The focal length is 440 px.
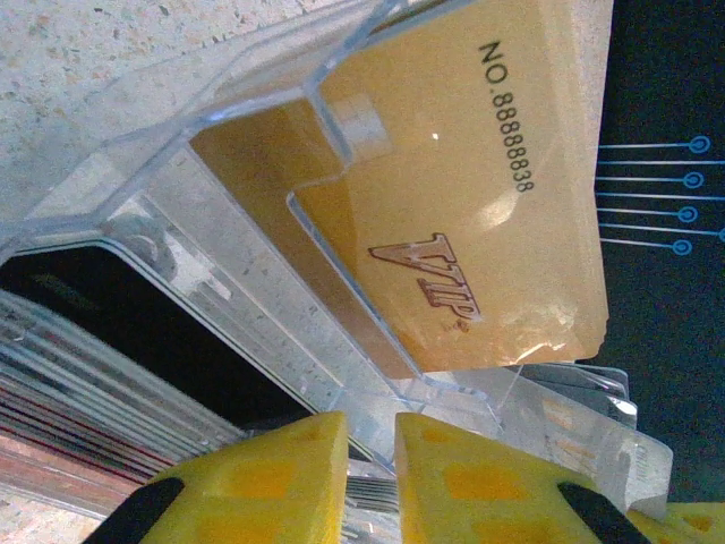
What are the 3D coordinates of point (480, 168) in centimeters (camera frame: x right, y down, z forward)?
(1.8, -1.6, 6.8)

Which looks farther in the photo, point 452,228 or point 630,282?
point 630,282

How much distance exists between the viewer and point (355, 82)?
0.061 metres

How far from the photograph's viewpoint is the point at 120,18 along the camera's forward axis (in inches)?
4.74

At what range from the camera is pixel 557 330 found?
9.4 cm

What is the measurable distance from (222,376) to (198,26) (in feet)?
0.379

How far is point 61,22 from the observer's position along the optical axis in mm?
111

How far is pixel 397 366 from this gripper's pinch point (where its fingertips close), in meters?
0.023

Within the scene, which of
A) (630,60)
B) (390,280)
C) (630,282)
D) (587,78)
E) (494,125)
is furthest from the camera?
(630,282)

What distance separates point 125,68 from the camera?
0.123 metres

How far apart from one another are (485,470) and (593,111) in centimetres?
49.3

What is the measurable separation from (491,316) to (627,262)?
52.9 cm

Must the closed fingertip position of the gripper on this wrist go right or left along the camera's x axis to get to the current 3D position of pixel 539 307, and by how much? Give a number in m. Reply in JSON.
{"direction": "right", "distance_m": 0.035}

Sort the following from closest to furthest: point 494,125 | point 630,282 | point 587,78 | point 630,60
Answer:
point 494,125 → point 587,78 → point 630,60 → point 630,282

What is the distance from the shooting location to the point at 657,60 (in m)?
0.477

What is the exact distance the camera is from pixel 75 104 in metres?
0.116

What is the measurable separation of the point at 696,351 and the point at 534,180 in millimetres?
574

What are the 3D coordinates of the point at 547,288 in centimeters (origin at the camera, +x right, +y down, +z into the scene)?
(3.6, 0.3, 8.6)

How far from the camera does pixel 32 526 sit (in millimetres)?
123

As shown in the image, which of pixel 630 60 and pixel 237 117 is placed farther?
pixel 630 60

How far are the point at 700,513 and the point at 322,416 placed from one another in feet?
0.365

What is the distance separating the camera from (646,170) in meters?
0.501

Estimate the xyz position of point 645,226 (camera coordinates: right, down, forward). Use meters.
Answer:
(0.332, -0.053, 0.512)

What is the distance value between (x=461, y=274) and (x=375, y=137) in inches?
1.33

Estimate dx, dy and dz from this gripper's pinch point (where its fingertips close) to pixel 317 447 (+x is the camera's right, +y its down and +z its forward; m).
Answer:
(-0.009, -0.005, -0.020)

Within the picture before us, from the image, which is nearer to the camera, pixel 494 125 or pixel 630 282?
pixel 494 125

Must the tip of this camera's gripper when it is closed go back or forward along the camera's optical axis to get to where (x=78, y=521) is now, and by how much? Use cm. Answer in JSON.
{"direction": "forward", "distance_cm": 3.9}
